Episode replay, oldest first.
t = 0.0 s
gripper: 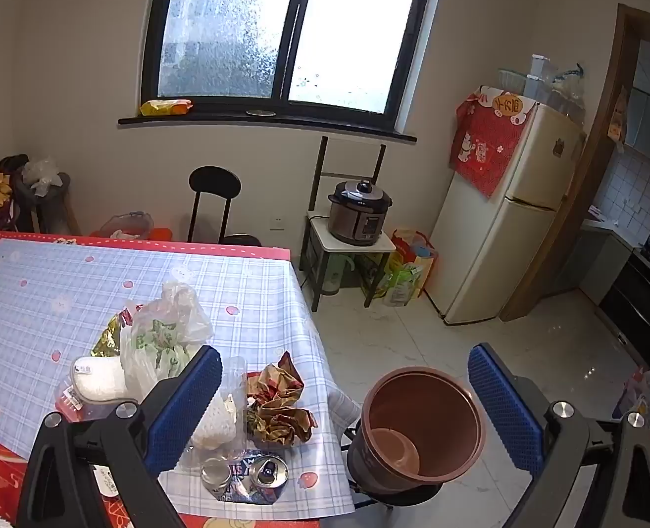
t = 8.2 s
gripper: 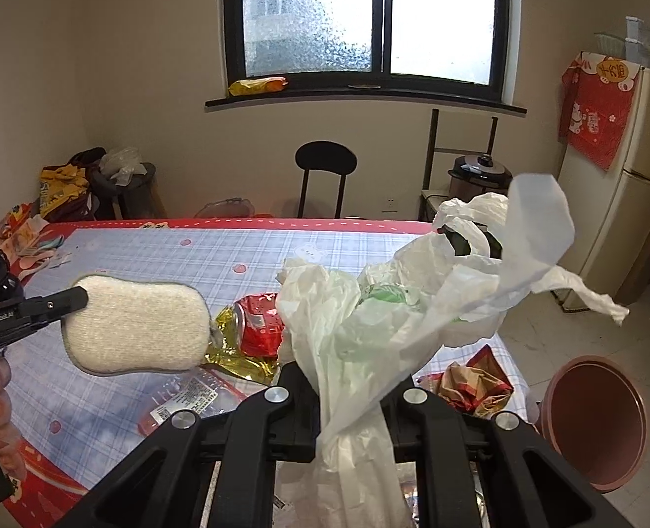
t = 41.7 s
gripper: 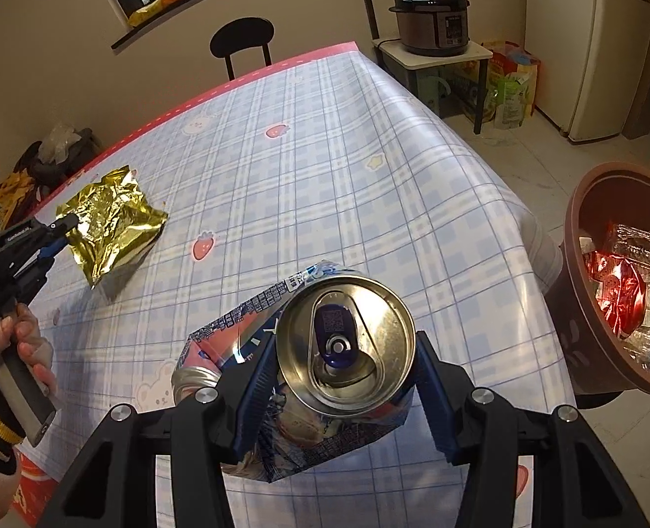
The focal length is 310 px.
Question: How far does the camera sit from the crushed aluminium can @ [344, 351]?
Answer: 3.9 inches

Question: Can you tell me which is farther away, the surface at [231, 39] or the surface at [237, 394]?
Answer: the surface at [231, 39]

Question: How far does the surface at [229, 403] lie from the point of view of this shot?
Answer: 3.0 inches

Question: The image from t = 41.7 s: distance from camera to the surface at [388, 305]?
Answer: 4.3 inches

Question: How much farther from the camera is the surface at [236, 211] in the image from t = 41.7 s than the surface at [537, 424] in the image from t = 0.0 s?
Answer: 8.5 inches

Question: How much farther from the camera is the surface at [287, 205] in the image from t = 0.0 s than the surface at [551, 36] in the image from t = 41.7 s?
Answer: 35.4 inches

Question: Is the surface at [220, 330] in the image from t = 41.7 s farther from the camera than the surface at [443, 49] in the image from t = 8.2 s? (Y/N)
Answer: N

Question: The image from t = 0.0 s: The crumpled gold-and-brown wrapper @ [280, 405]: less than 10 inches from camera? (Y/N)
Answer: N

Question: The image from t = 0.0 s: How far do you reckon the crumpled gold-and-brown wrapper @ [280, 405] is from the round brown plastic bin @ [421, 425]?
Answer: 17.5 inches

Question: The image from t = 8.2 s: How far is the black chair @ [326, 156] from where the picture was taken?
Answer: 41.9 inches

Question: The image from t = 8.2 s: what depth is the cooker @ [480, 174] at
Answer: 42.5 inches

